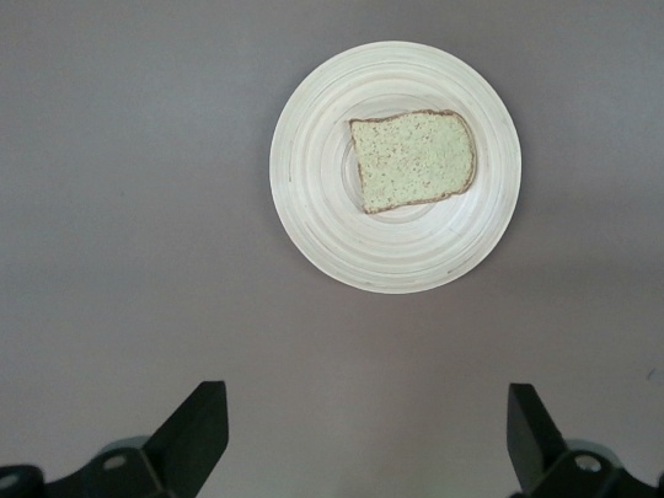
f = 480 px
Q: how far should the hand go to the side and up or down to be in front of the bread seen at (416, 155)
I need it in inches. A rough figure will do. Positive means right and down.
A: (1, -5)
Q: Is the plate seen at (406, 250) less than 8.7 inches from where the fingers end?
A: No.
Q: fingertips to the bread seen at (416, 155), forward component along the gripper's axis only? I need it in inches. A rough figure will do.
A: 17
